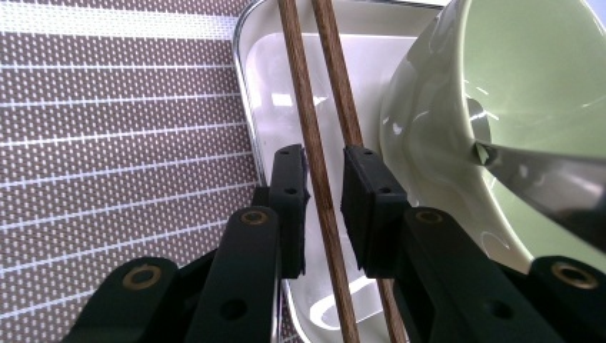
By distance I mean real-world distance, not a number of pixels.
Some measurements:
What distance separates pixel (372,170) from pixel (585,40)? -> approx. 0.129 metres
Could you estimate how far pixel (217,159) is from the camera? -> approx. 0.122 metres
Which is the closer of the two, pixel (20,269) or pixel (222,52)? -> pixel (20,269)
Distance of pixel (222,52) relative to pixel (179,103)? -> approx. 0.030 metres
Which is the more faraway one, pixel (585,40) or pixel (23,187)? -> pixel (585,40)
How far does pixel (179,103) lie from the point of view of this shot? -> approx. 0.119 metres
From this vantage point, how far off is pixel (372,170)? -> approx. 0.088 metres
